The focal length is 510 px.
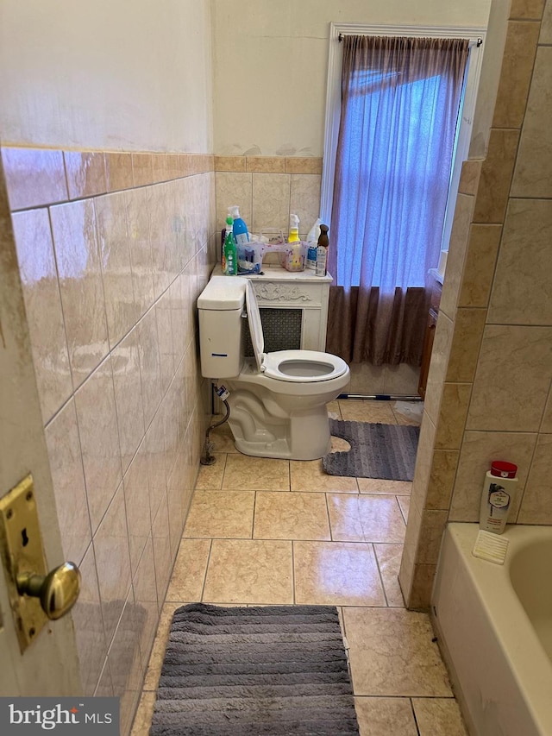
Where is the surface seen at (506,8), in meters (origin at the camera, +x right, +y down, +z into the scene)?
(0.53, -0.82, 1.16)

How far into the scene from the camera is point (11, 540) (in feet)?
1.49

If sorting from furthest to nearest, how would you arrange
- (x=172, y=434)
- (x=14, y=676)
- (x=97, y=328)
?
1. (x=172, y=434)
2. (x=97, y=328)
3. (x=14, y=676)

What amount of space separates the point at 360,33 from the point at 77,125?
90.0 inches

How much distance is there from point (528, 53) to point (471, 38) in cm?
184

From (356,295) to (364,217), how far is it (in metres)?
0.45

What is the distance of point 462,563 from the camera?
145 cm

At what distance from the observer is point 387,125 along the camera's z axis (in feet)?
9.04

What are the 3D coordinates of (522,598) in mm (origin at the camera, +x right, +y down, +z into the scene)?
(732, 685, 1517)

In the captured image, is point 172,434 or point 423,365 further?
point 423,365

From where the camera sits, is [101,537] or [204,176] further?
[204,176]

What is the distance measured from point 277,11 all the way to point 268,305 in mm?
1491

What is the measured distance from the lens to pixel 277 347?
115 inches

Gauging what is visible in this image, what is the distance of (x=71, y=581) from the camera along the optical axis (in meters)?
0.48

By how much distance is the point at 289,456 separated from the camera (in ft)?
8.61

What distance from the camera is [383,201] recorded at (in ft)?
9.45

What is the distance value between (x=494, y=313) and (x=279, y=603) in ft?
3.89

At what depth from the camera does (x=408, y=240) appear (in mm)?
2951

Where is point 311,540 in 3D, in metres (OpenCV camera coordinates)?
(0.14, 0.70, 2.06)

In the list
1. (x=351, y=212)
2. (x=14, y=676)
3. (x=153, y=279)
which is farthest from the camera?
(x=351, y=212)

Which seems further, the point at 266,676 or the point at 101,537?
the point at 266,676

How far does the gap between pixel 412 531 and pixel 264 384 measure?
1.03m

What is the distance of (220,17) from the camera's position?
8.52 ft
